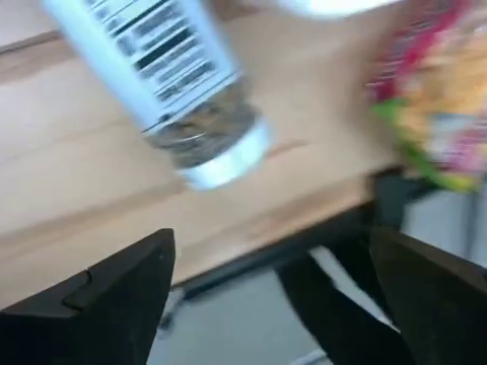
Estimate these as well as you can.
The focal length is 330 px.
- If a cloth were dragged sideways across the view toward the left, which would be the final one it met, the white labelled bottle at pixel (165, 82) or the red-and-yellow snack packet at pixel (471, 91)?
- the white labelled bottle
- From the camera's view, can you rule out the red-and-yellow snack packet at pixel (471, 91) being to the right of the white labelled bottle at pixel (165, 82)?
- no
